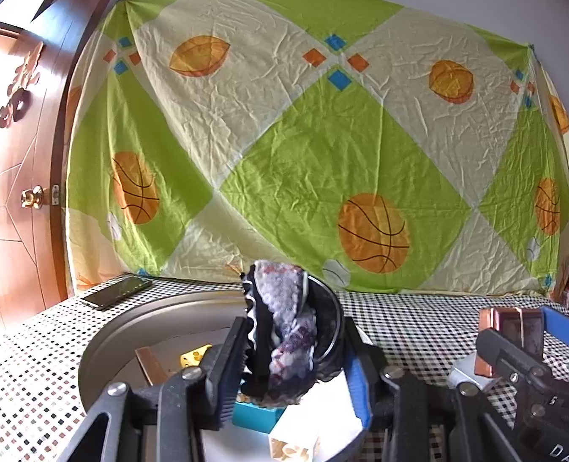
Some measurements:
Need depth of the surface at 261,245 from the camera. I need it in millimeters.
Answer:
Roughly 521 mm from the viewpoint.
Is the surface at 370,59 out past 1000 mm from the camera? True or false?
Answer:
False
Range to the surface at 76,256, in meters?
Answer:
About 0.497 m.
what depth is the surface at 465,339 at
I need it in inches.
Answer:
About 12.3 in.
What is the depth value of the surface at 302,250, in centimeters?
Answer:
Looks like 51.3 cm.
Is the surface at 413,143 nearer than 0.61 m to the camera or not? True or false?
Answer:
True
